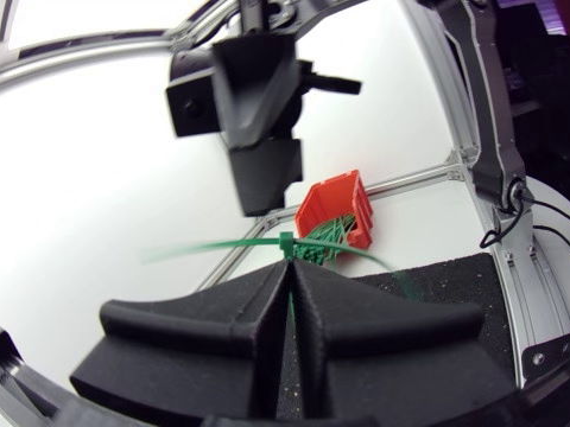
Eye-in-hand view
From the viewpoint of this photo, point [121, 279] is 55.4cm away.
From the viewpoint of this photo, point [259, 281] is 7.8cm away.
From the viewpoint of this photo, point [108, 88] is 57.9cm away.
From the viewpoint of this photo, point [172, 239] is 70.4cm away.
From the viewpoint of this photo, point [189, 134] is 18.9cm away.
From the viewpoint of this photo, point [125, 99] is 62.6cm away.
